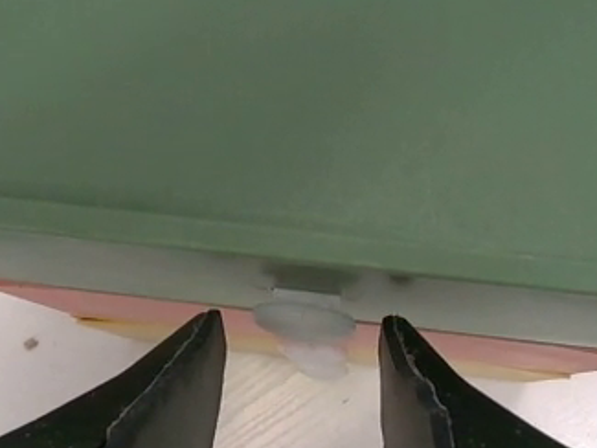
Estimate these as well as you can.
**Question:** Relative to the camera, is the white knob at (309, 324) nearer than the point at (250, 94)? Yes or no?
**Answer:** no

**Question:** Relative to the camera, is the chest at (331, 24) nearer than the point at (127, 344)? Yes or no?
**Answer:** yes

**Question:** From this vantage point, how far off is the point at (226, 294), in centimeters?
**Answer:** 15.9

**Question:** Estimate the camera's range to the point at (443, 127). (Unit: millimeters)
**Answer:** 119

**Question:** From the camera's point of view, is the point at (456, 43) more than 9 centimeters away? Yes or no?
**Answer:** yes

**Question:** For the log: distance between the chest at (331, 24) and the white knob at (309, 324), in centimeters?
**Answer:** 6.1

